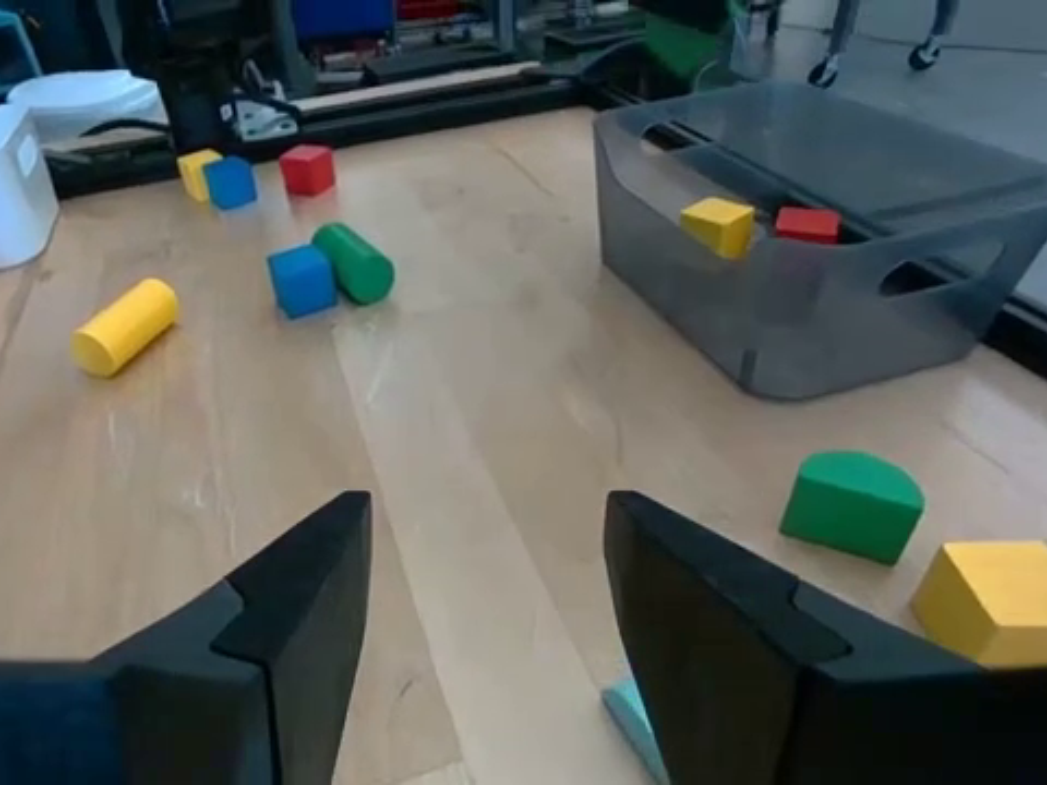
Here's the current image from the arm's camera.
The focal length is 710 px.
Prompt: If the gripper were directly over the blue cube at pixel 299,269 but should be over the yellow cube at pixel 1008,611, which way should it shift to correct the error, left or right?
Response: right

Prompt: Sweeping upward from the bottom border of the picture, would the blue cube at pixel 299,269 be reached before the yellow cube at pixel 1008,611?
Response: no

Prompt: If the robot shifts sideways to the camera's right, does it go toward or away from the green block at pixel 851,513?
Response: toward

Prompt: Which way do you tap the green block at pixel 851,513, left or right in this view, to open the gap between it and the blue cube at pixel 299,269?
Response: right

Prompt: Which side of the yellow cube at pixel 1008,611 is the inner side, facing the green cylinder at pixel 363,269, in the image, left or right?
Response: left

